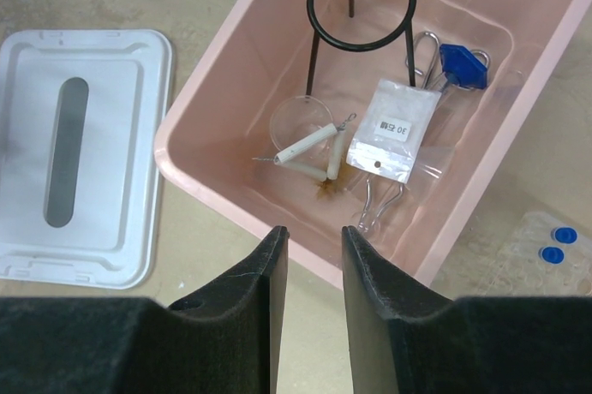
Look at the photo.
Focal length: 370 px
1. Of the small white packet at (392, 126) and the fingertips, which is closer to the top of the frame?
The small white packet at (392, 126) is closer to the top edge than the fingertips.
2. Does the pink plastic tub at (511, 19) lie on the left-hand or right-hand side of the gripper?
To center on the pink plastic tub at (511, 19), the arm must translate right.
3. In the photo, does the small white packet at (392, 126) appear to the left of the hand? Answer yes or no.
No.
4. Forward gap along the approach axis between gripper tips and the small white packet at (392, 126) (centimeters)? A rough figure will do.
The axial distance from the jaws to the small white packet at (392, 126) is 18 cm.
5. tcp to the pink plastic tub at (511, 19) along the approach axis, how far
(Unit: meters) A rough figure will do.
Projected onto the approach axis, the distance from the fingertips to the pink plastic tub at (511, 19) comes to 0.25 m.
